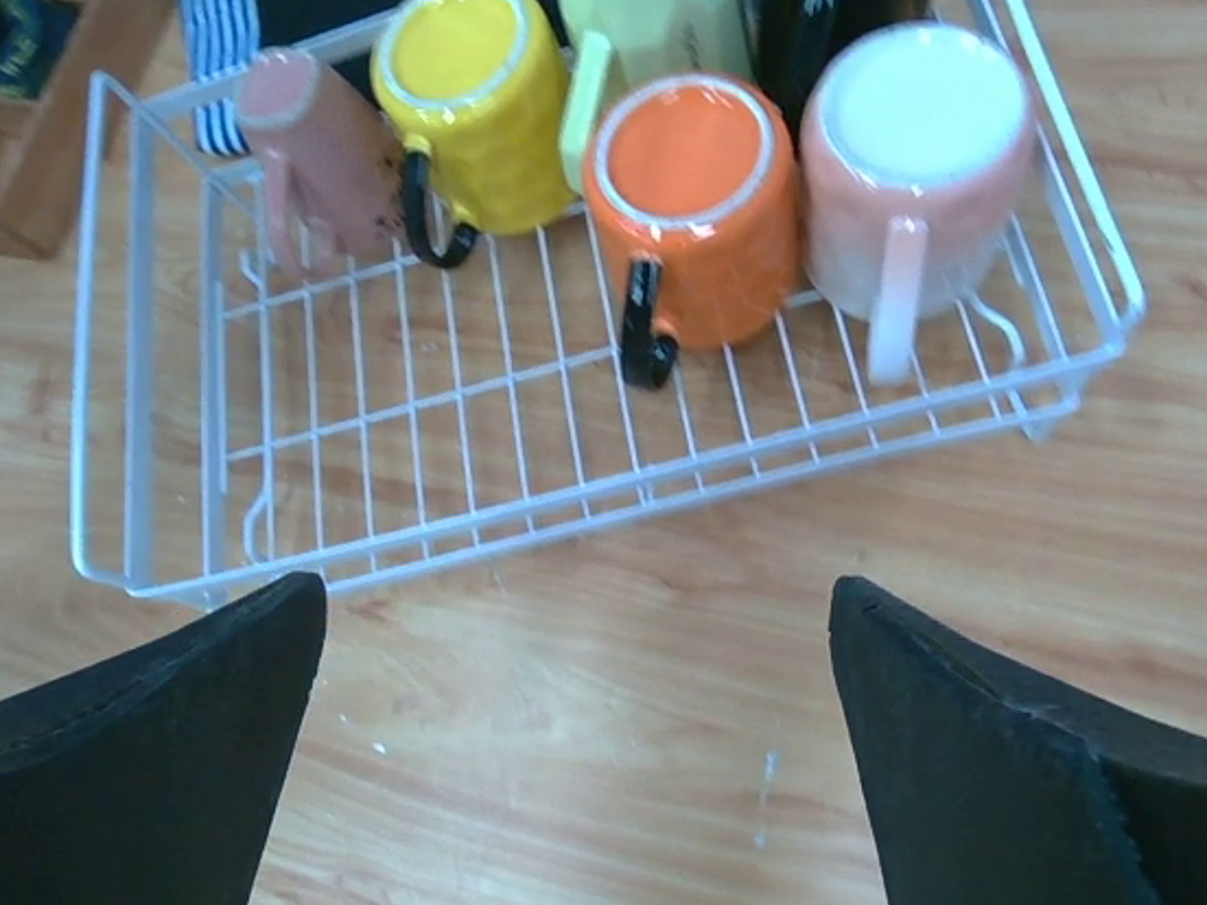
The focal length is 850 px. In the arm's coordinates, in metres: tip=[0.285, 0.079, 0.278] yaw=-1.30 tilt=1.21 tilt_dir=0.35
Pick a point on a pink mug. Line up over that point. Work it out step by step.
Pink mug: at (326, 147)
Spot straight below the gripper: (714, 712)
Gap right in the picture: about -0.160 m
Gap up in the picture: about 0.249 m
Picture right, in the arm's axes = (cos(yaw), sin(yaw)) = (cos(-1.30), sin(-1.30)) = (0.267, -0.964)
Picture up, in the arm's axes = (-sin(yaw), cos(yaw)) = (0.964, 0.267)
Move = gap right * picture right + gap up * picture up = -0.160 * (0.267, -0.964) + 0.249 * (0.964, 0.267) = (0.197, 0.221) m
New position = tip + move = (0.285, 0.079) + (0.197, 0.221) = (0.482, 0.300) m
Distance to move = sqrt(0.197^2 + 0.221^2) = 0.296 m
Lined up to begin with (within 0.02 m)? 0.296 >= 0.02, so no
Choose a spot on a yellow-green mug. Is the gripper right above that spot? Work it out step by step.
Yellow-green mug: at (469, 75)
Spot straight below the gripper: (714, 712)
Gap right in the picture: about -0.082 m
Gap up in the picture: about 0.257 m
Picture right, in the arm's axes = (cos(yaw), sin(yaw)) = (cos(-1.30), sin(-1.30)) = (0.267, -0.964)
Picture up, in the arm's axes = (-sin(yaw), cos(yaw)) = (0.964, 0.267)
Move = gap right * picture right + gap up * picture up = -0.082 * (0.267, -0.964) + 0.257 * (0.964, 0.267) = (0.226, 0.148) m
New position = tip + move = (0.285, 0.079) + (0.226, 0.148) = (0.511, 0.227) m
Distance to move = sqrt(0.226^2 + 0.148^2) = 0.270 m
Lined up (within 0.02 m)? 0.270 >= 0.02, so no
